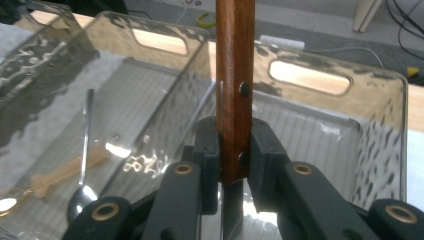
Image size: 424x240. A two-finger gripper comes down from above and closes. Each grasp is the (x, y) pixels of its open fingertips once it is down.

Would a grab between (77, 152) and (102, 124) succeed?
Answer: Yes

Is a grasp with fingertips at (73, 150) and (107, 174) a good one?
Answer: Yes

